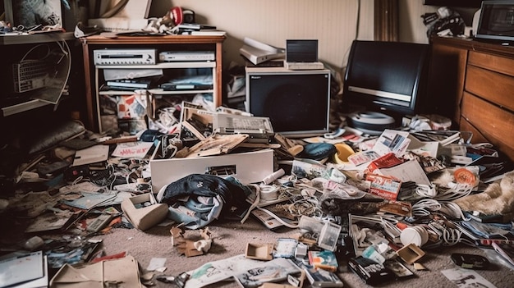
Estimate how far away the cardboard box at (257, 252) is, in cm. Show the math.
Edges: (245, 251), (272, 252)
True size ≈ 10.2 cm
Size in pixels = √((272 - 245)² + (252 - 251)²) = 27 px
Focal length ≈ 470 px
Depth = focal length × true size / size in pixels = 470 × 10.2 / 27 = 177.6 cm
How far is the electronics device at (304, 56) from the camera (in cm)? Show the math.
Edges: (284, 65), (324, 66)
True size ≈ 26.2 cm
Size in pixels = √((324 - 284)² + (66 - 65)²) = 40 px
Depth = focal length × true size / size in pixels = 470 × 26.2 / 40 = 307.9 cm
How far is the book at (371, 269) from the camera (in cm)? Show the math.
Edges: (349, 260), (392, 279)
True size ≈ 16.1 cm
Size in pixels = √((392 - 349)² + (279 - 260)²) = 47 px
Depth = focal length × true size / size in pixels = 470 × 16.1 / 47 = 161.0 cm
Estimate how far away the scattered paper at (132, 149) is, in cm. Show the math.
Edges: (111, 155), (153, 143)
True size ≈ 25.4 cm
Size in pixels = √((153 - 111)² + (155 - 143)²) = 44 px
Depth = focal length × true size / size in pixels = 470 × 25.4 / 44 = 271.3 cm
